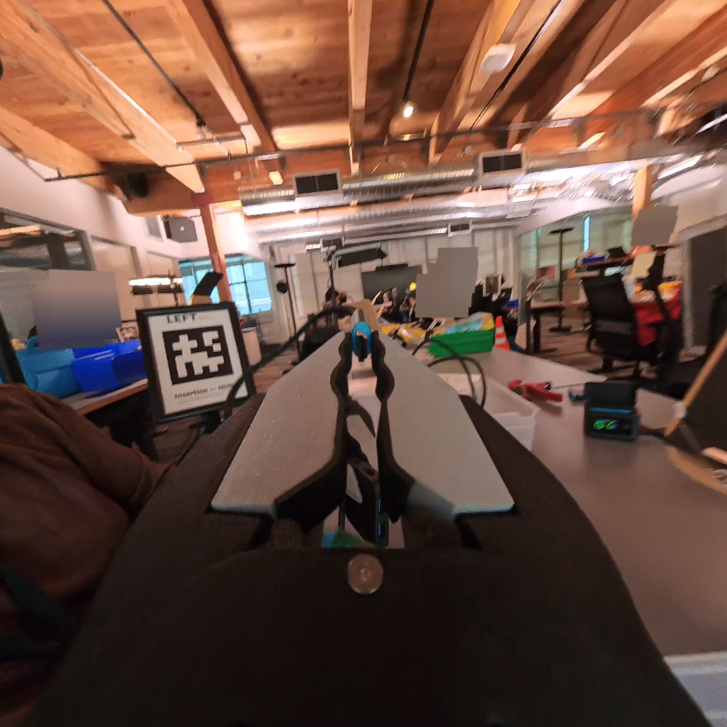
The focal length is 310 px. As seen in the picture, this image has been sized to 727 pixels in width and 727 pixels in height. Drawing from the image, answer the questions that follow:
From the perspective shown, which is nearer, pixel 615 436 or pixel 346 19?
pixel 615 436

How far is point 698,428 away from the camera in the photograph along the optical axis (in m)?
0.315

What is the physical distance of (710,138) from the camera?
4608 mm

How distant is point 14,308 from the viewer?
3346mm

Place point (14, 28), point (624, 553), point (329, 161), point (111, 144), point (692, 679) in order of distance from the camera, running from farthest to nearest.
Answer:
point (329, 161)
point (111, 144)
point (14, 28)
point (624, 553)
point (692, 679)

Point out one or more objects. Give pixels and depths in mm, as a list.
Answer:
- switch (367, 503): 253 mm
- framed marker sign (194, 362): 819 mm

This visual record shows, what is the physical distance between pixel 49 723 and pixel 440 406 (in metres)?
0.087

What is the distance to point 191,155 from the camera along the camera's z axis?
433.8 centimetres

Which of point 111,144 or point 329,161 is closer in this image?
point 111,144

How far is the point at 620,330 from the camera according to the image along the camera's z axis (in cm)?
230.9

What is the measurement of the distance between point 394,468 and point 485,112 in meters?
5.792

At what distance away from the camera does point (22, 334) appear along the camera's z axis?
333.2cm

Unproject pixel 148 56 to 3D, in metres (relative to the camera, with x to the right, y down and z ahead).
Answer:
(-1.900, -2.715, 2.702)

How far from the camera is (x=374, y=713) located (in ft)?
0.121

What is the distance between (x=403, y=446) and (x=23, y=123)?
5502 millimetres

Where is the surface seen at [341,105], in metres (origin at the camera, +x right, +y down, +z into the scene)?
(-0.267, -3.166, 3.742)

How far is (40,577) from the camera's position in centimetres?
26.6

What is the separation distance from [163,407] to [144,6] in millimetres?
3408
